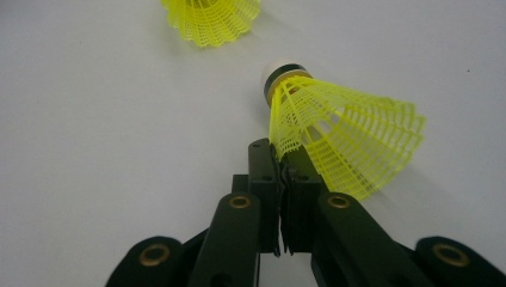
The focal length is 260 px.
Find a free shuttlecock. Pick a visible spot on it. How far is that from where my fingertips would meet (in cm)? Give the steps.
Where the fingertips would meet: pixel (273, 158), depth ≈ 11.2 cm
Free shuttlecock: pixel (213, 18), depth ≈ 18.6 cm
Forward = object depth − fingertip depth = 18.6 − 11.2 = 7.4 cm
Right of the fingertips ≈ -3.7 cm
Down from the fingertips ≈ -9.6 cm
Straight-line distance = √(forward² + right² + down²) = √(7.4² + (-3.7)² + (-9.6)²) = 12.7 cm
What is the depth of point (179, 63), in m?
0.173
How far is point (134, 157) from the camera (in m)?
0.139
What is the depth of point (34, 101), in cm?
16.3
